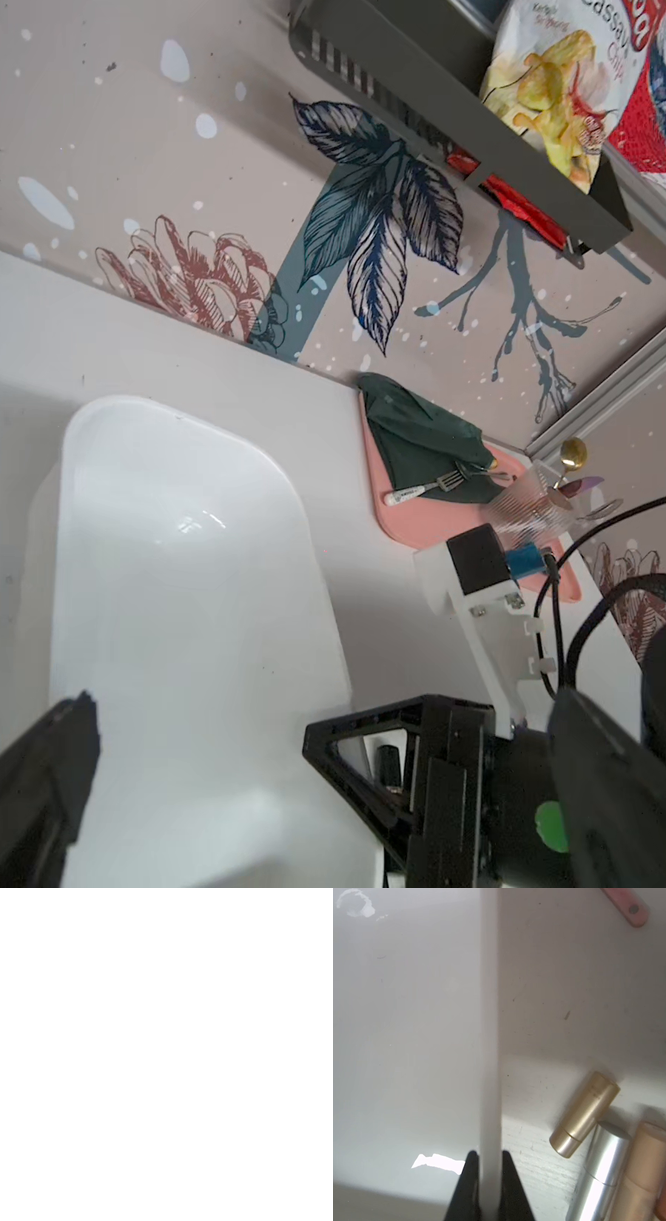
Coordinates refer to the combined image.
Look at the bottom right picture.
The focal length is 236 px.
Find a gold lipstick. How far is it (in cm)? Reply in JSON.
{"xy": [584, 1113], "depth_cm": 17.1}
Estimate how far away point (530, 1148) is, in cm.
20.5
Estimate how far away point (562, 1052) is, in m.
0.20
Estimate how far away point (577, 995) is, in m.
0.20
